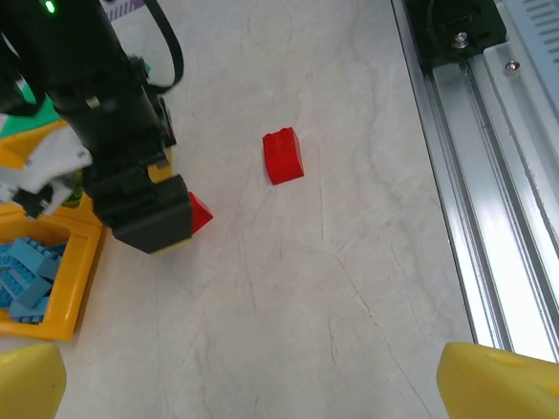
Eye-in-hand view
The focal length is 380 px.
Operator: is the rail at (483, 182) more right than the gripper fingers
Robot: yes
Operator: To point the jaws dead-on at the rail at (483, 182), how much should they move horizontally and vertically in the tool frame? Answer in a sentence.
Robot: To center the rail at (483, 182) on the tool axis, the gripper moves 7.1 in to the right and 1.0 in down.
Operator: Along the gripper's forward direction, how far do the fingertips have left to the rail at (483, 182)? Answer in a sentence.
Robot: For the fingertips to be even with the rail at (483, 182), the arm must advance 7.9 in.
